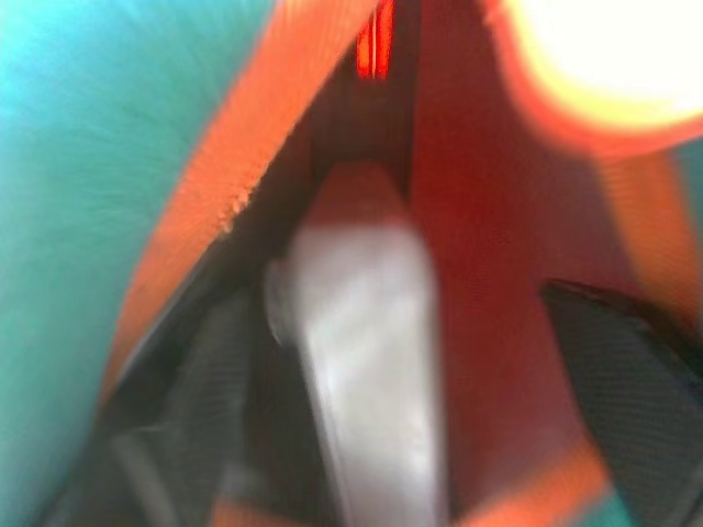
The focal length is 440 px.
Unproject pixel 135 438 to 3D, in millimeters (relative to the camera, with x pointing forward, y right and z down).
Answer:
(57, -29, 23)

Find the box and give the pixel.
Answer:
[369, 362]

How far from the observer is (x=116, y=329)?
6.3 centimetres

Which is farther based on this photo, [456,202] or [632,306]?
[456,202]

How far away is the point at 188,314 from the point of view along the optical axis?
73 mm

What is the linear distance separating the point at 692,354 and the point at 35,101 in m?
0.097

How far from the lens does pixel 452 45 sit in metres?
0.120

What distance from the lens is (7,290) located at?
0.174ft

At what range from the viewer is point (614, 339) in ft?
0.247

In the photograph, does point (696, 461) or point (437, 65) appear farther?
point (437, 65)

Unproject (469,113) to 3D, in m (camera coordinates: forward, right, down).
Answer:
(0.124, 0.034, -0.044)

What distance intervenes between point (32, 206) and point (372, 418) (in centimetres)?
6.6

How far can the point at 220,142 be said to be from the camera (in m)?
0.060

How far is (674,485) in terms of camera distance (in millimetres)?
64

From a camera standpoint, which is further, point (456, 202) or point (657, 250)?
point (456, 202)

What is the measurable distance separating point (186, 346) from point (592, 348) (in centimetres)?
7.4

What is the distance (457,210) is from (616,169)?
61 millimetres

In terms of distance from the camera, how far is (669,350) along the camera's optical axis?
6.6 centimetres
